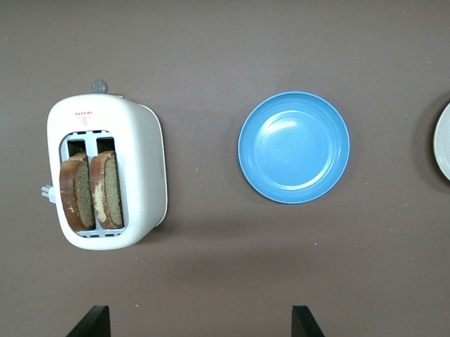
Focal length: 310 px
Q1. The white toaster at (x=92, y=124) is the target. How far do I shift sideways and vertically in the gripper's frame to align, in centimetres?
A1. 16.3 centimetres left and 13.5 centimetres up

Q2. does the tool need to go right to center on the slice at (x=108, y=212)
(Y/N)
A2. N

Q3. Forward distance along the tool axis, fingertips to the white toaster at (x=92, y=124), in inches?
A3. around 10.2 inches

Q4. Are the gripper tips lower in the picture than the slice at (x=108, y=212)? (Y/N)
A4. Y

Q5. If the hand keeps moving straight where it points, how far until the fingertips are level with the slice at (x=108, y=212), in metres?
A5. around 0.231 metres

